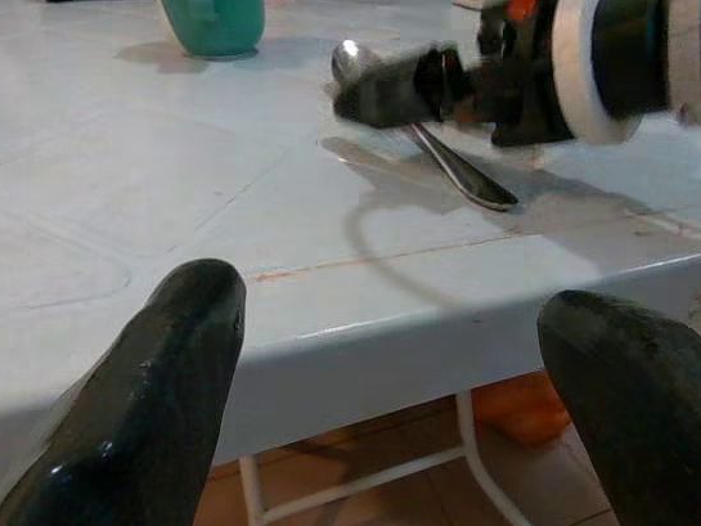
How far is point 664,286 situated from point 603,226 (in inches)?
1.25

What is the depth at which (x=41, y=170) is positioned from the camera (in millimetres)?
230

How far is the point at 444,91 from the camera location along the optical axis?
0.763ft

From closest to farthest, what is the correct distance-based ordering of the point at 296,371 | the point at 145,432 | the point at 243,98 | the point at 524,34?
the point at 145,432 → the point at 296,371 → the point at 524,34 → the point at 243,98

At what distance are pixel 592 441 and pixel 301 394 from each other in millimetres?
92

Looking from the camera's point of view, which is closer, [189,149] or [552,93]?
[552,93]

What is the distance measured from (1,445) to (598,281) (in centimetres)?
18.4

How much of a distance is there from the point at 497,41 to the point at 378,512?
81.5cm

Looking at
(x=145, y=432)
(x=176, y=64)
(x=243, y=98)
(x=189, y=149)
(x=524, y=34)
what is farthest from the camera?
(x=176, y=64)

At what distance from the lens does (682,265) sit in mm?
192

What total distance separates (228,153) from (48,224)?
87 millimetres

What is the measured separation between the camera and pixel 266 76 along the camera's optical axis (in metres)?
0.364

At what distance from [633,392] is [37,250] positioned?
18.1 cm

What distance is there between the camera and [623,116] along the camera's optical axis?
0.190 metres

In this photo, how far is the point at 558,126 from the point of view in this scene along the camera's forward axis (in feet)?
0.675

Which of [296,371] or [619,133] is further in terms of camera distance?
[619,133]

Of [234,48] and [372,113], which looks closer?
[372,113]

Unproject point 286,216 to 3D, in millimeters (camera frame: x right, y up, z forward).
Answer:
(-25, 18, 205)

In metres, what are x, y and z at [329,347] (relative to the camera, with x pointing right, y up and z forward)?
(-0.006, -0.025, 0.153)

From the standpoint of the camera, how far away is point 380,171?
240 mm

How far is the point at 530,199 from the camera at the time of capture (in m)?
0.223

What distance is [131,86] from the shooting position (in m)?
0.337

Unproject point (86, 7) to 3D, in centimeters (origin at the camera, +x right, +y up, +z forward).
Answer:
(-29.5, 28.7, 58.9)
